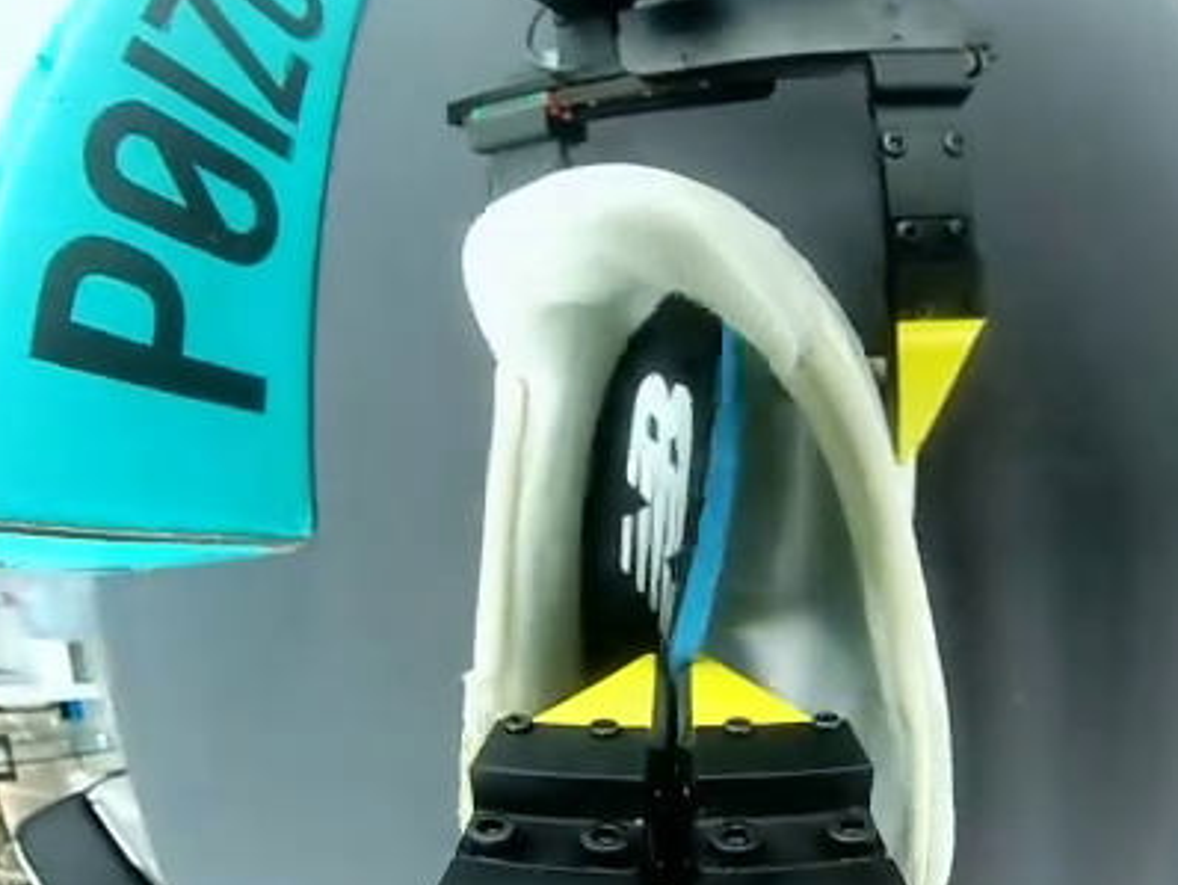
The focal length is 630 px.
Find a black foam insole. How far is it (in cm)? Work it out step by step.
Location: (658, 401)
Edges: (586, 482), (701, 498)
Apparent size = sqrt((701 - 586)^2 + (498 - 482)^2) = 116 px
Real size ≈ 2.3 cm
Depth = focal length * real size / apparent size = 630 * 2.3 / 116 = 12.5 cm
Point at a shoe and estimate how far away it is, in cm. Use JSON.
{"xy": [788, 549], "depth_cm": 14.0}
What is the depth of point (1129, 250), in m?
0.16
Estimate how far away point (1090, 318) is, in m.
0.16
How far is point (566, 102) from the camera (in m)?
0.14
